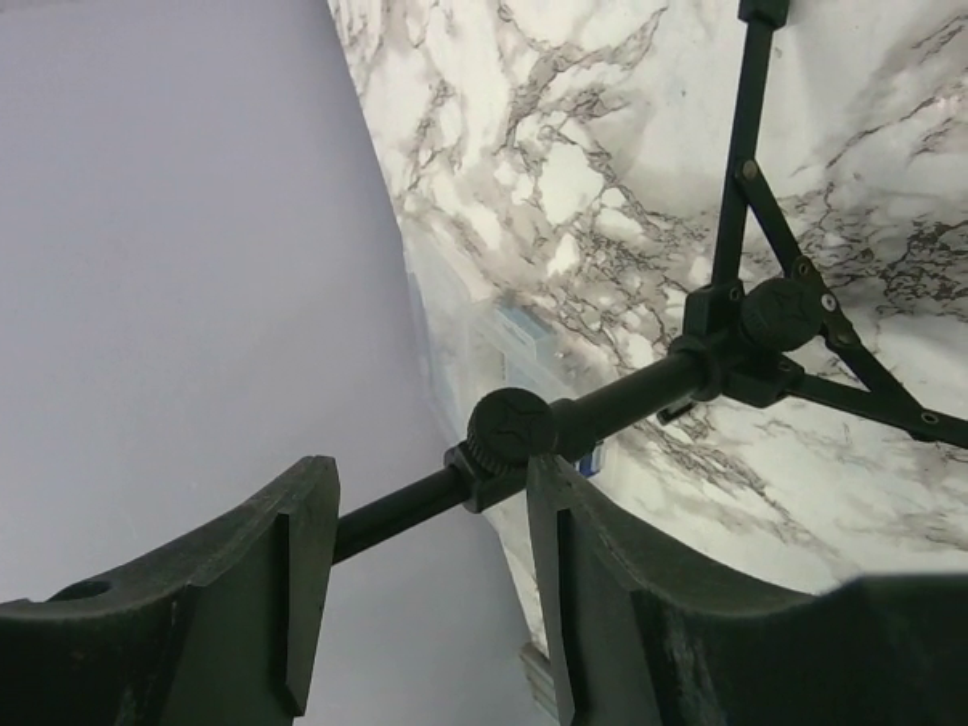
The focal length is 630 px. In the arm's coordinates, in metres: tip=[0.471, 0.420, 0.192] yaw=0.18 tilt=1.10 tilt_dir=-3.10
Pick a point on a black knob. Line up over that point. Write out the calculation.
Black knob: pixel (780, 312)
Going straight down, the gripper lands at: (530, 432)
Gap right in the image ≈ -0.002 m
Gap up in the image ≈ 0.004 m
Image right, in the arm's axes = (cos(yaw), sin(yaw)) = (cos(0.18), sin(0.18)) = (0.984, 0.179)
Image up, in the arm's axes = (-sin(yaw), cos(yaw)) = (-0.179, 0.984)
Move = gap right × image right + gap up × image up = -0.002 × (0.984, 0.179) + 0.004 × (-0.179, 0.984) = (-0.003, 0.004) m
Target = tip + move = (0.471, 0.420) + (-0.003, 0.004) = (0.468, 0.424) m
Distance to move = √((-0.003)² + 0.004²) = 0.005 m
Lined up already (within 0.02 m)? 0.005 < 0.02, so yes
